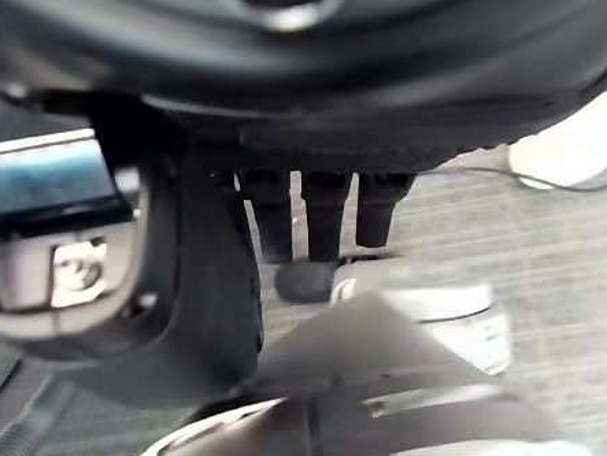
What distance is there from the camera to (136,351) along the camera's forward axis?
55mm

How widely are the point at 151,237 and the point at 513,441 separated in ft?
0.23

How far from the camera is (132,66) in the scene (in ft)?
0.16

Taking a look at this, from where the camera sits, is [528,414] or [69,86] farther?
[528,414]

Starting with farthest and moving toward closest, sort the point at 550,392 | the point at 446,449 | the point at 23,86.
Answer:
the point at 550,392 > the point at 446,449 > the point at 23,86

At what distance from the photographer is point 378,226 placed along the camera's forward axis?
0.15 meters

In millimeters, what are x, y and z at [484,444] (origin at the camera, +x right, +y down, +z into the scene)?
(31, 37, 70)

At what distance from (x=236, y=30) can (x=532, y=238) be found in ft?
2.12

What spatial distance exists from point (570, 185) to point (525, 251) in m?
0.12

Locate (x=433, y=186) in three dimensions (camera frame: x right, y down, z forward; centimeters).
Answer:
(20.2, -6.4, 63.2)

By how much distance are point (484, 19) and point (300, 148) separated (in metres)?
0.03

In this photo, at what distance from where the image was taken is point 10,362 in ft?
2.46

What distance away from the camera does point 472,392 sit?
0.286 feet

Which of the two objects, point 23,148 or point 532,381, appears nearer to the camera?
point 23,148

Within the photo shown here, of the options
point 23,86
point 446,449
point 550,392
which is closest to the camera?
point 23,86

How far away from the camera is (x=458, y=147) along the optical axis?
2.95 inches

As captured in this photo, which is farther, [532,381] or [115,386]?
[532,381]

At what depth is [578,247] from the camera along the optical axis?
0.58 metres

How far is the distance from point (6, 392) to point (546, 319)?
887 mm

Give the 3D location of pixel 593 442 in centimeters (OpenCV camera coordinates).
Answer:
(39.2, 29.1, 54.4)

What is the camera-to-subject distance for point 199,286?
0.06 meters

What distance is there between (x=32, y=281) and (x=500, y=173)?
2.161 feet

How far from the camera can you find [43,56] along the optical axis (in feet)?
0.15
